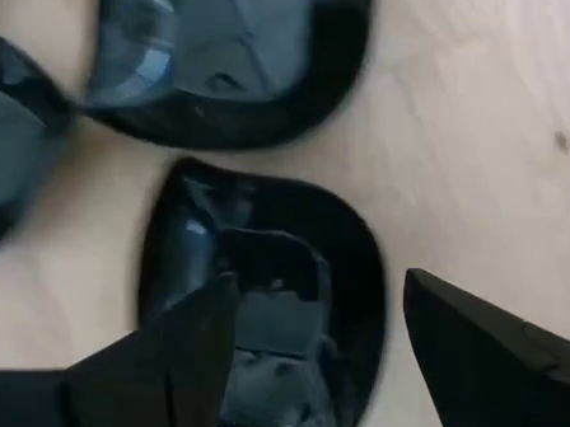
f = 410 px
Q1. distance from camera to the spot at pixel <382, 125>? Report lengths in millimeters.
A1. 153 millimeters

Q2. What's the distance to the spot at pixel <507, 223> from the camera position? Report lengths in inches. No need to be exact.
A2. 6 inches

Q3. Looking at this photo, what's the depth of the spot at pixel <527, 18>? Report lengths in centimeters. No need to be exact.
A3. 15 centimeters

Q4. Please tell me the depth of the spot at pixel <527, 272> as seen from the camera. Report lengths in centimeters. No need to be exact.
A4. 15 centimeters

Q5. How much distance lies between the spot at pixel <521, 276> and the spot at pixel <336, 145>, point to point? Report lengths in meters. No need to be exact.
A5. 0.08 meters

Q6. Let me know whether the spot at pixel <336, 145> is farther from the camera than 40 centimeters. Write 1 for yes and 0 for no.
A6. 0

